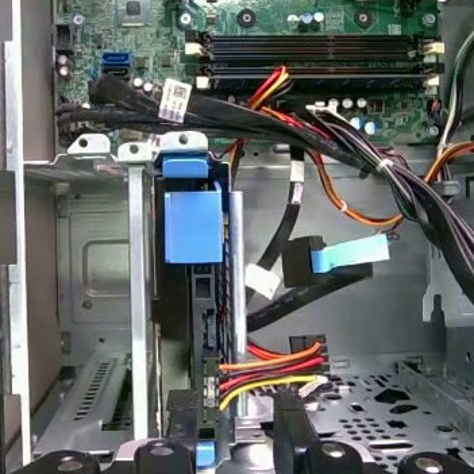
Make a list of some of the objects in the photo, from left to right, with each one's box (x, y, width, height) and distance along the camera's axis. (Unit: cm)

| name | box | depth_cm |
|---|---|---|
| metal drive bracket | [127, 143, 27, 297] | 19.7 |
| metal drive bracket | [158, 131, 50, 22] | 19.5 |
| blue plastic latch | [162, 154, 47, 24] | 19.0 |
| blue plastic latch | [165, 190, 58, 73] | 19.5 |
| blue plastic latch | [196, 440, 20, 29] | 19.3 |
| black RAM slot | [199, 34, 239, 15] | 32.3 |
| black RAM slot | [203, 65, 235, 16] | 33.0 |
| black RAM slot | [204, 73, 228, 30] | 32.2 |
| black RAM slot | [209, 49, 211, 17] | 33.2 |
| blue plastic latch | [311, 235, 78, 39] | 16.4 |

